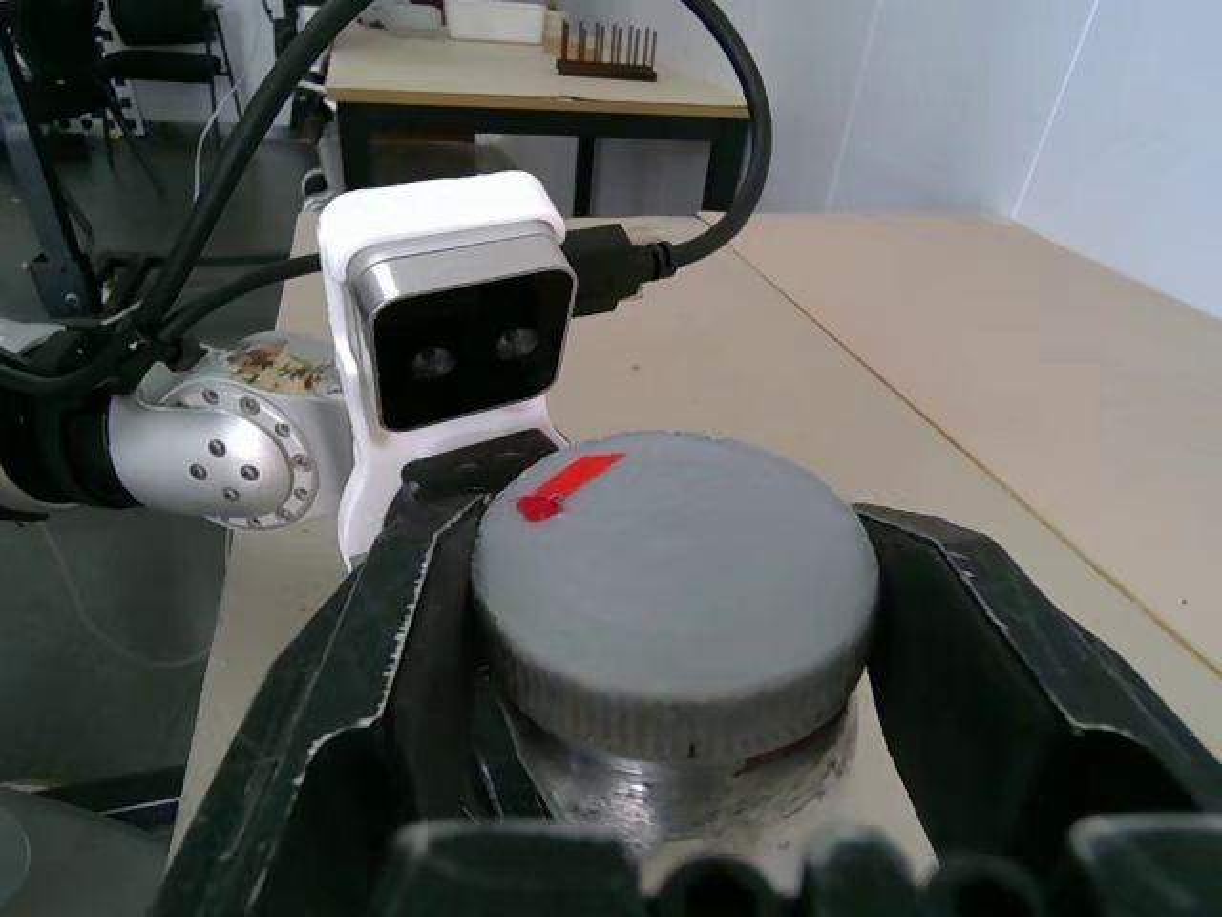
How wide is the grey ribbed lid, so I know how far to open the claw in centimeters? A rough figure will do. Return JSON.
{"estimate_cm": 4}
